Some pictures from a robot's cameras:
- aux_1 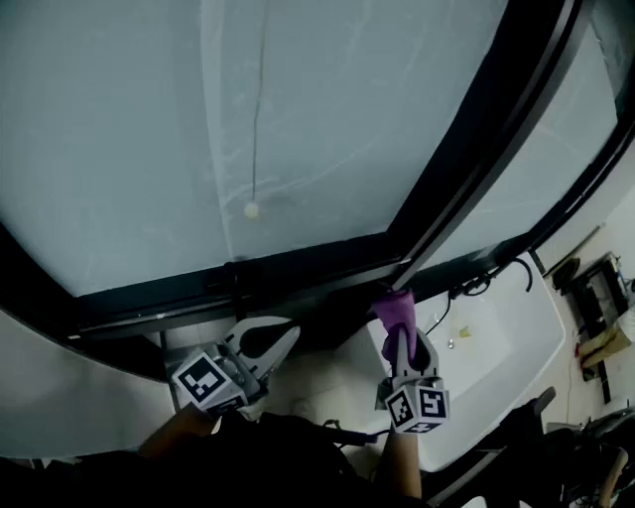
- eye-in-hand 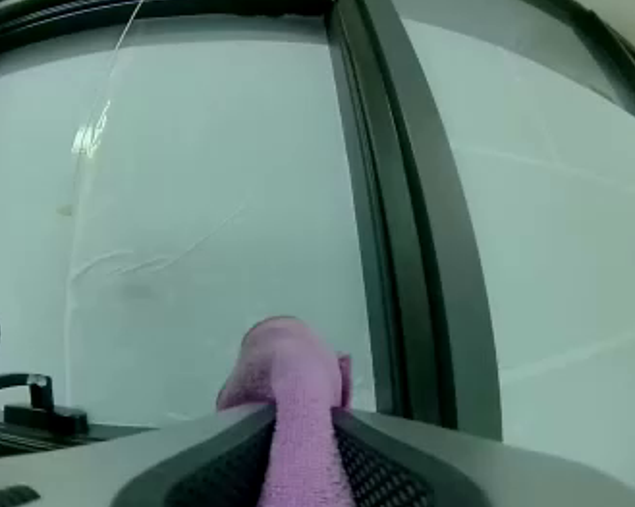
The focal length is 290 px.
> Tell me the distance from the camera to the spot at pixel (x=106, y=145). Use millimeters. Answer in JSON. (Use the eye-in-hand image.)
{"estimate_mm": 381}
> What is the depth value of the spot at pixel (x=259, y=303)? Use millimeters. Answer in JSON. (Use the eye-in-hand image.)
{"estimate_mm": 340}
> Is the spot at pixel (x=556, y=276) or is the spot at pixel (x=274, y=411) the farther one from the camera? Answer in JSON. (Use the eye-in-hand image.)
{"estimate": "spot at pixel (x=556, y=276)"}
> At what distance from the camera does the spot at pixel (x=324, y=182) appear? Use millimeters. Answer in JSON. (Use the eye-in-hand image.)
{"estimate_mm": 398}
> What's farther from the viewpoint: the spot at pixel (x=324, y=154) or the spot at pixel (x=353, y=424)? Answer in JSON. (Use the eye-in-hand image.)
{"estimate": "spot at pixel (x=324, y=154)"}
